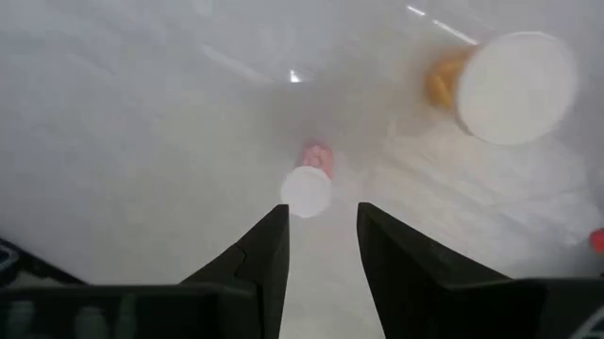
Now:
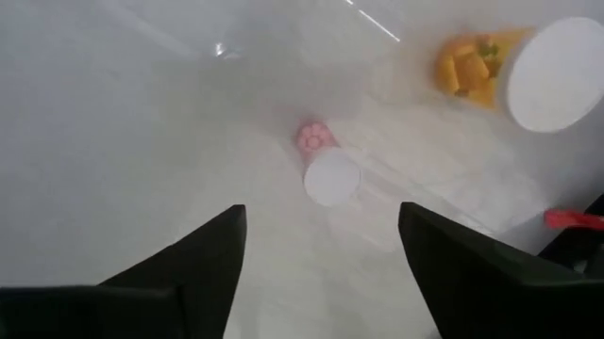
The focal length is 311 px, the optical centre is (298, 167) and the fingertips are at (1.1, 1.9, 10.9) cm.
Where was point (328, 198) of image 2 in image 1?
[304, 209]
